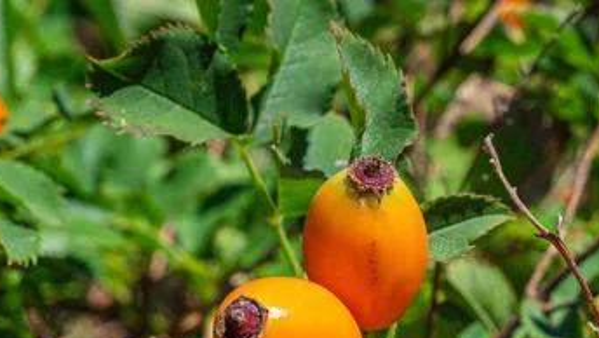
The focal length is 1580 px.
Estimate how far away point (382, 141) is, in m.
0.210
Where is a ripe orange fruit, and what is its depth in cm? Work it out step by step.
Location: (366, 241)
Endpoints: (356, 161), (380, 328)
Apparent span = sqrt((380 - 356)^2 + (328 - 161)^2) = 169 px
Actual span ≈ 2.1 cm
Distance = focal length * actual span / apparent span = 1580 * 2.1 / 169 = 19.6 cm
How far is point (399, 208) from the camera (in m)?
0.193
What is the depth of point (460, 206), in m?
0.210
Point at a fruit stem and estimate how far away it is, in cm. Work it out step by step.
Location: (270, 208)
Endpoints: (237, 138), (300, 276)
Apparent span = sqrt((300 - 237)^2 + (276 - 138)^2) = 152 px
Actual span ≈ 2.1 cm
Distance = focal length * actual span / apparent span = 1580 * 2.1 / 152 = 21.8 cm
